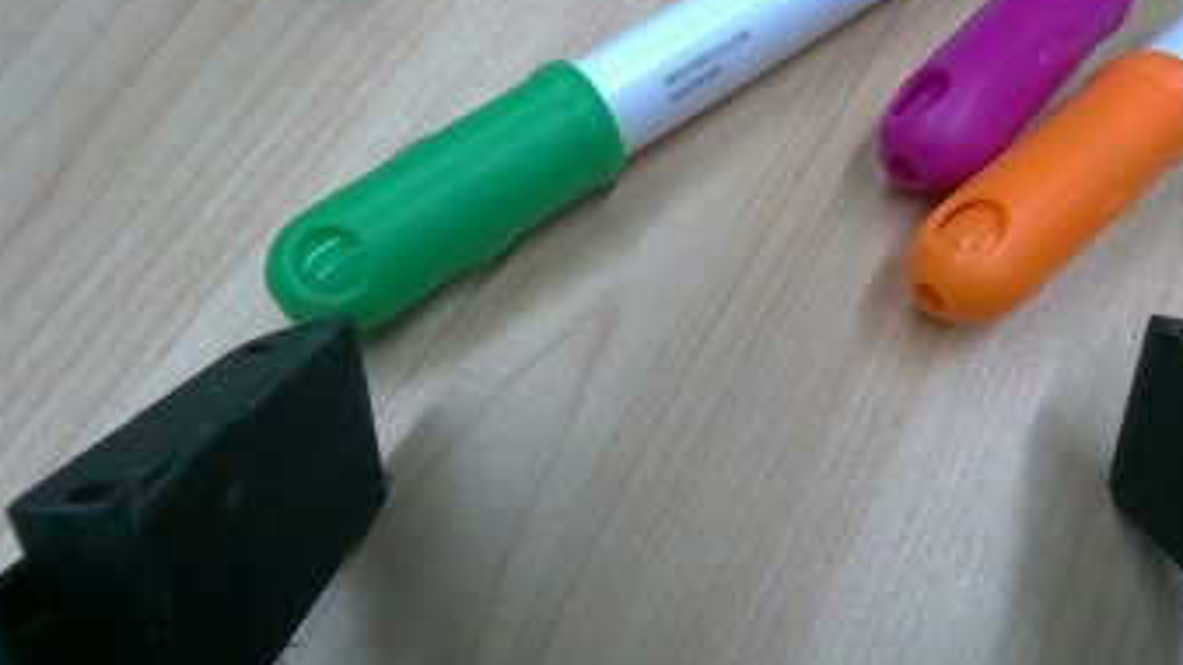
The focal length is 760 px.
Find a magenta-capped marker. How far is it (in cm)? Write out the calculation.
Location: (981, 89)
Endpoints: (978, 14), (1056, 90)
Apparent span = √((1056 - 978)² + (90 - 14)²) = 109 px
Physical span ≈ 1.5 cm
Distance from the camera = focal length × physical span / apparent span = 760 × 1.5 / 109 = 10.5 cm
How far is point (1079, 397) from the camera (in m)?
0.101
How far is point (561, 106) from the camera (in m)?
0.098
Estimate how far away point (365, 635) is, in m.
0.089
